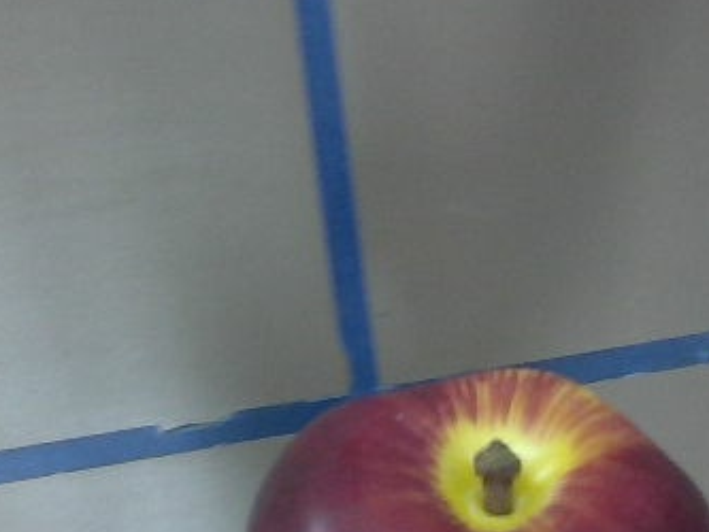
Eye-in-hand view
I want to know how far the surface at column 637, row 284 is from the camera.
Around 0.295 meters.
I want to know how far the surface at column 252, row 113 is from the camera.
Around 0.281 meters.
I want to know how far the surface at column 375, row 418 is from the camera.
Around 0.152 meters.
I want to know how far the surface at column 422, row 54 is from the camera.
Around 0.279 meters.
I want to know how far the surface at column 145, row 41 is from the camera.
Around 0.276 meters.
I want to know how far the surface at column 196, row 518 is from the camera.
Around 0.305 meters.
